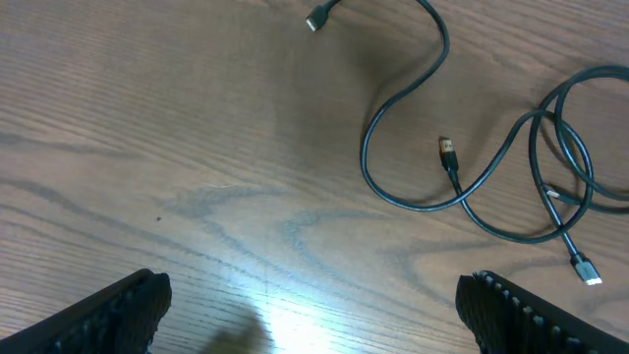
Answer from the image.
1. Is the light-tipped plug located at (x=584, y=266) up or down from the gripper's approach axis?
down
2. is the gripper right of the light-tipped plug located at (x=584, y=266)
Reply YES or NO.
NO
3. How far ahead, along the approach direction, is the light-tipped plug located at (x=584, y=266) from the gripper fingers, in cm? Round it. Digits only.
17
